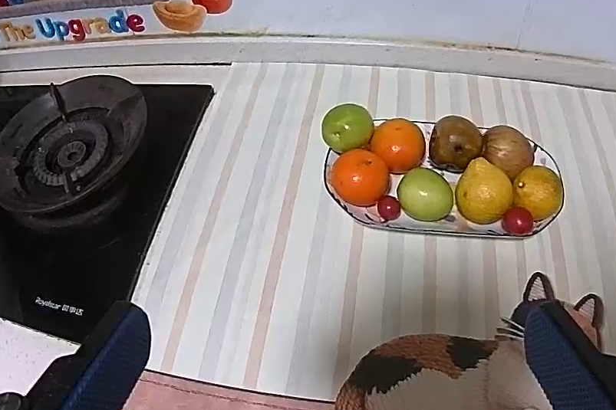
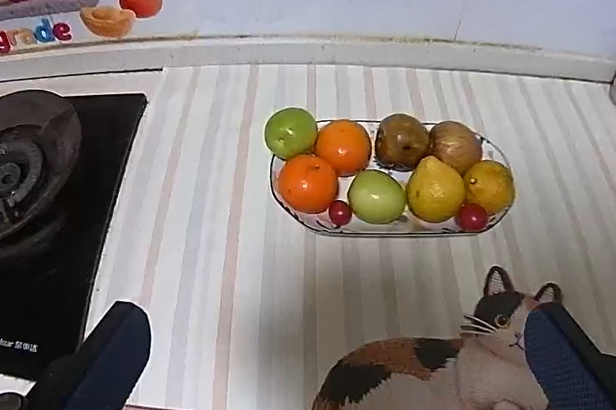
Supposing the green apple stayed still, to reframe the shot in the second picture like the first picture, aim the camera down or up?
up

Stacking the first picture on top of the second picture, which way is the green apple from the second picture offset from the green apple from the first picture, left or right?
left

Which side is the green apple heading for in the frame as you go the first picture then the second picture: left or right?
left

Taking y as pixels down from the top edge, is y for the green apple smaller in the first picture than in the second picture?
no

